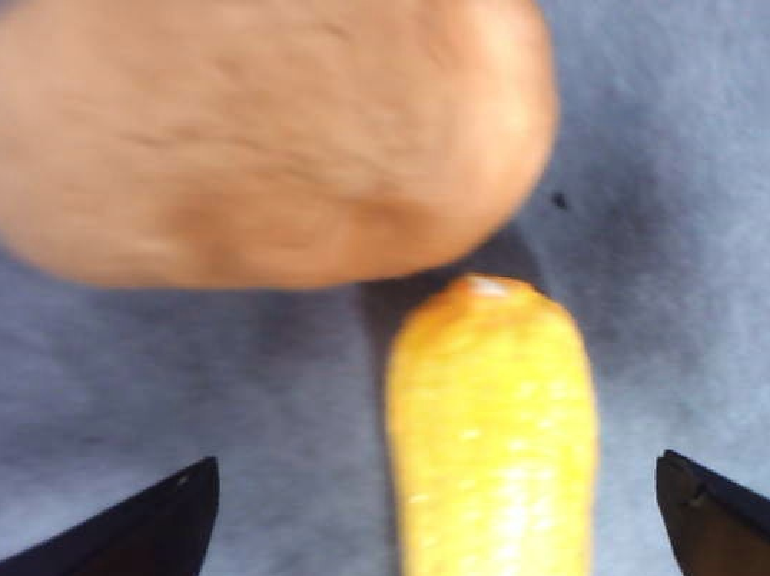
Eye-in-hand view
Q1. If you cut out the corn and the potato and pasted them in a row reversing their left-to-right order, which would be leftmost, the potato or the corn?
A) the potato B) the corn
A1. B)

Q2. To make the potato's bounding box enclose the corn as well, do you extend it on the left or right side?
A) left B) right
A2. B)

